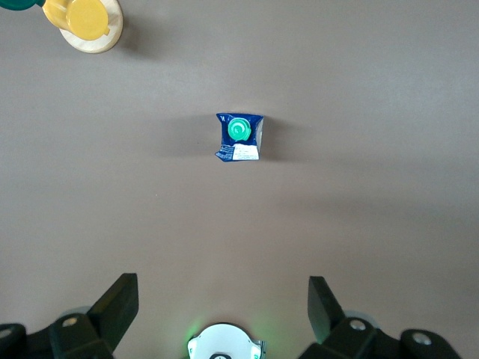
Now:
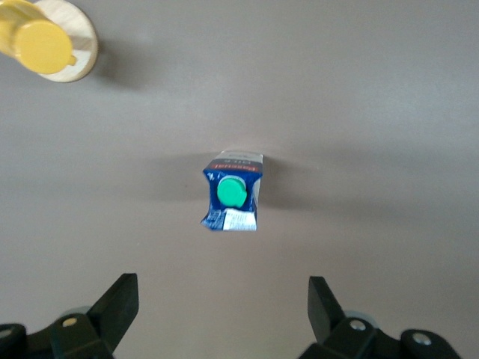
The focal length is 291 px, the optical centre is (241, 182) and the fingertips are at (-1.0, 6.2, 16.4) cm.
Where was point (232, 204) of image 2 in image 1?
[239, 139]
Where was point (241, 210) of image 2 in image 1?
[246, 144]
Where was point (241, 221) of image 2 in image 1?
[246, 152]
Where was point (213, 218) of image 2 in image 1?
[225, 151]
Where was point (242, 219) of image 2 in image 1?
[248, 151]
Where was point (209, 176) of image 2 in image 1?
[221, 118]
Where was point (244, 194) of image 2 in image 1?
[249, 130]
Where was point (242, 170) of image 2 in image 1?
[247, 114]
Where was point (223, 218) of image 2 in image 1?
[232, 151]
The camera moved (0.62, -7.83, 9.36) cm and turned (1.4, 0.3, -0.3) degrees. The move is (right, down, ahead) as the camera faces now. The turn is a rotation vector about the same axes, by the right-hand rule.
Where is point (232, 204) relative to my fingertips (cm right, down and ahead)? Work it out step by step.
Match in image 1: (239, 139)
Lens distortion: small
With the camera's turn undone = (239, 139) rotated by (-1.4, -0.3, 0.3) degrees = (238, 146)
Disparity in y = 146 - 204 = -58 px
Pixels from centre = 146 - 182 = -36 px
Depth = (focal length · move down - pixels from centre · move ahead) / disparity = (291 · (-7.83) - (-36) · 9.36) / (-58) = (-2278.53 - (-336.96)) / (-58) = -1941.57 / (-58) = 33.5 cm
Right of the camera = (x - centre x) · depth / focal length = (232 - 241) · 33.5 / 291 = -1.0 cm
Down from the camera = (y - centre y) · depth / focal length = (204 - 182) · 33.5 / 291 = 2.5 cm
Offset = (right, down, depth) - fingertips = (-1.0, 2.5, 33.5) - (-1.0, 6.2, 16.4) = (0.0, -3.7, 17.1) cm
Between the fingers? no
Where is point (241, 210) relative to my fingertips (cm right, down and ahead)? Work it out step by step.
Match in image 1: (246, 144)
Lens distortion: small
With the camera's turn undone = (246, 144) rotated by (-1.4, -0.3, 0.3) degrees = (245, 151)
Disparity in y = 151 - 210 = -59 px
Pixels from centre = 151 - 182 = -31 px
Depth = (focal length · move down - pixels from centre · move ahead) / disparity = (291 · (-7.83) - (-31) · 9.36) / (-59) = (-2278.53 - (-290.16)) / (-59) = -1988.37 / (-59) = 33.7 cm
Right of the camera = (x - centre x) · depth / focal length = (241 - 241) · 33.7 / 291 = 0.0 cm
Down from the camera = (y - centre y) · depth / focal length = (210 - 182) · 33.7 / 291 = 3.2 cm
Offset = (right, down, depth) - fingertips = (0.0, 3.2, 33.7) - (-1.0, 6.2, 16.4) = (1.0, -3.0, 17.3) cm
Between the fingers? no
